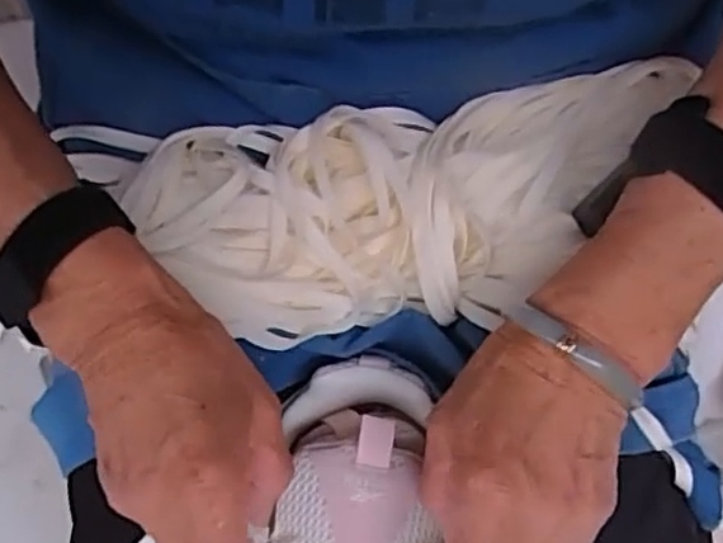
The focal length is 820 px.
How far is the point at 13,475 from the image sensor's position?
769 mm

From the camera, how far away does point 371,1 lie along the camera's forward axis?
33.0 cm

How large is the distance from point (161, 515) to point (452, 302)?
0.17 metres

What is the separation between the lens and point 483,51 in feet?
1.26

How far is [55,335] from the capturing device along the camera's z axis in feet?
1.05

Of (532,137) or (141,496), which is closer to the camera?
(141,496)

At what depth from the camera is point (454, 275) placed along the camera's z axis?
0.39 metres

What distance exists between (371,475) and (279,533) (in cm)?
4.9

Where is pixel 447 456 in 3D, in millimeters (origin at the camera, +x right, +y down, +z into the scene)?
(35, 74, 325)

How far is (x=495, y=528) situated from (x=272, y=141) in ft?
0.70

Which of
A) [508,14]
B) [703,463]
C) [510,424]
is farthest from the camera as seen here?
[703,463]

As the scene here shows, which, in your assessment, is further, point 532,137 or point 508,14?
point 532,137

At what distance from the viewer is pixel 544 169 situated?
1.280ft

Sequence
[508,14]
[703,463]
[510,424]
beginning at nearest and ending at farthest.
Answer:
[510,424], [508,14], [703,463]

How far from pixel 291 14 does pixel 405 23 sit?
0.05m

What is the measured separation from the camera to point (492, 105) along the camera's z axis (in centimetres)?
40.4

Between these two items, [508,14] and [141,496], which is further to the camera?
[508,14]

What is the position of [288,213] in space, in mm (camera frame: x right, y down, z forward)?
(-34, -27, 387)

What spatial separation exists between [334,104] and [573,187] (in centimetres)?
12.1

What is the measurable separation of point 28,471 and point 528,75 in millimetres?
617

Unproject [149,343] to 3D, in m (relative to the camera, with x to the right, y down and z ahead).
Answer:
(-0.081, 0.027, 0.310)

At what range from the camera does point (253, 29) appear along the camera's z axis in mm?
352

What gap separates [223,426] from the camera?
0.31m
